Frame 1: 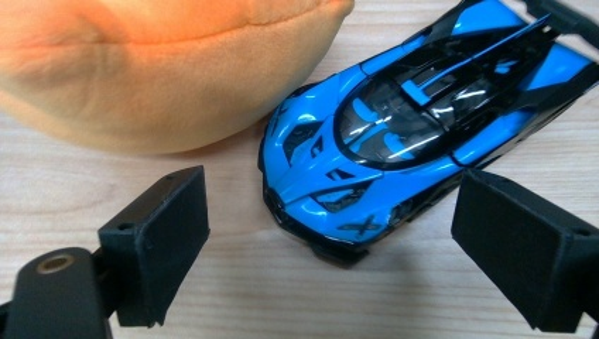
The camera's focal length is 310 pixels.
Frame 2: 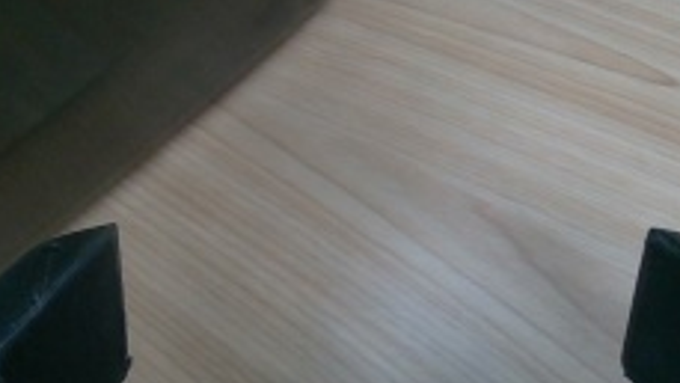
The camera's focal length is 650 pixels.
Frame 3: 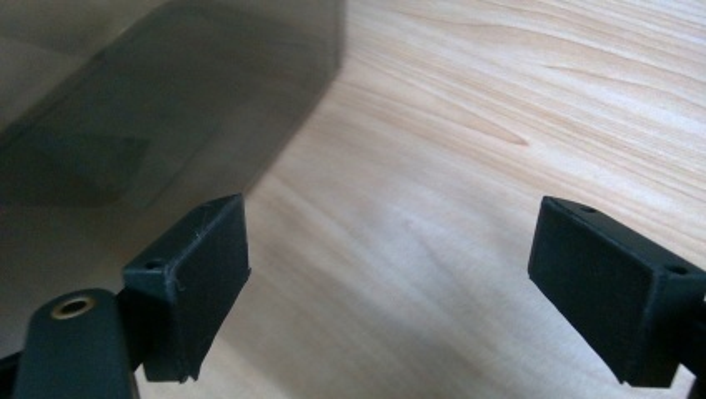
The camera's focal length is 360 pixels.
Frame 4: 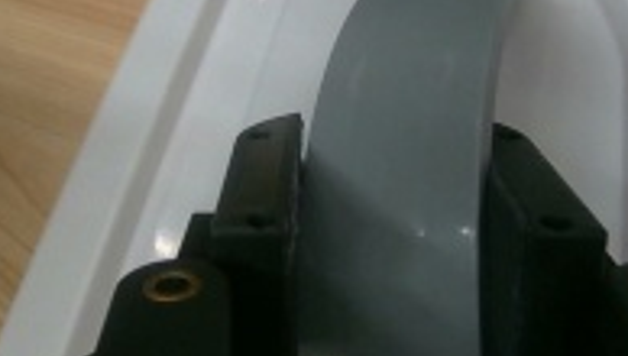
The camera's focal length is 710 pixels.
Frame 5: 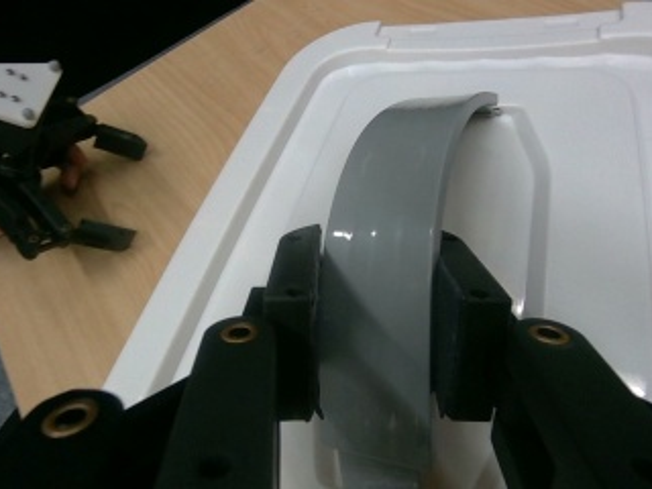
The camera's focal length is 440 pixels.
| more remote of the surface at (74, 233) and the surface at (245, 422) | the surface at (74, 233) |
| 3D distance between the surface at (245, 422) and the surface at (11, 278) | 38.1 centimeters |
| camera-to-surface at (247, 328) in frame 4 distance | 7.8 centimeters |
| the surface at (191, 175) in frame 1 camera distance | 8.3 centimeters |
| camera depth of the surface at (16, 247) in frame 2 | 15.1 centimeters |
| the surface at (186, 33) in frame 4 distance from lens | 17.3 centimeters |
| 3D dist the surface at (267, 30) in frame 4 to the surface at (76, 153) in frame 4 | 5.7 centimeters |
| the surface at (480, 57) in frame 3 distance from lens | 17.3 centimeters |
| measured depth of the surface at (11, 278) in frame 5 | 34.9 centimeters |
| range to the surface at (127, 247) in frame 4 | 16.2 centimeters |
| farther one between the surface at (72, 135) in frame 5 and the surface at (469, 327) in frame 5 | the surface at (72, 135) in frame 5 |
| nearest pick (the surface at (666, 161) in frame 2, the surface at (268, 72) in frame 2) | the surface at (666, 161) in frame 2 |
